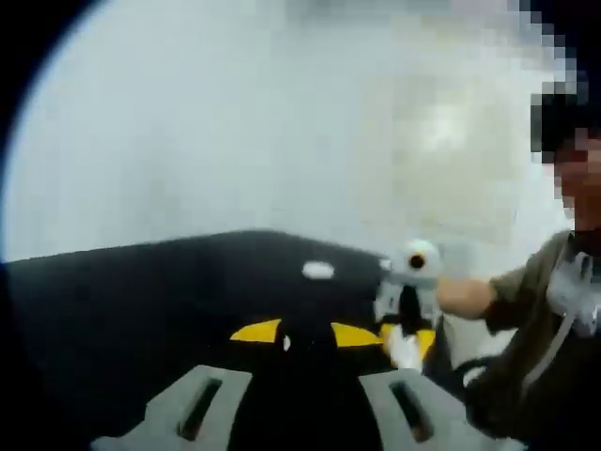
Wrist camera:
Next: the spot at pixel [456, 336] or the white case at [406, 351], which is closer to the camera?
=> The white case at [406, 351] is closer.
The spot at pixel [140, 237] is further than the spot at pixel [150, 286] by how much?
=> About 0.159 m further away.
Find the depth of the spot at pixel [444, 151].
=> Close to 0.593 m.
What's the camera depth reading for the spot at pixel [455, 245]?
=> Its depth is about 0.609 m.
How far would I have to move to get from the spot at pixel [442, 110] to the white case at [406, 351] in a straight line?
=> Somewhere around 0.884 m.
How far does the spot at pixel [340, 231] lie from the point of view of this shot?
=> Estimated at 0.818 m.
